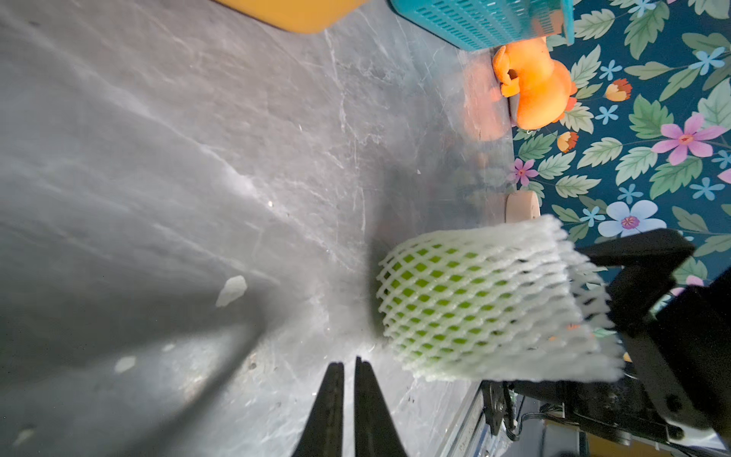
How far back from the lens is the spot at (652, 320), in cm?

14.4 centimetres.

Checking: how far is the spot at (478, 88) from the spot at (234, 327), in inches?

17.1 inches.

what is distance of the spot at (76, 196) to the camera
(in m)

0.072 metres.

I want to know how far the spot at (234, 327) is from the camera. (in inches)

4.0 inches.

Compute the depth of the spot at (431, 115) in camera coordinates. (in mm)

253 millimetres.

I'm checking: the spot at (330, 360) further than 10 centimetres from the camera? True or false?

True.

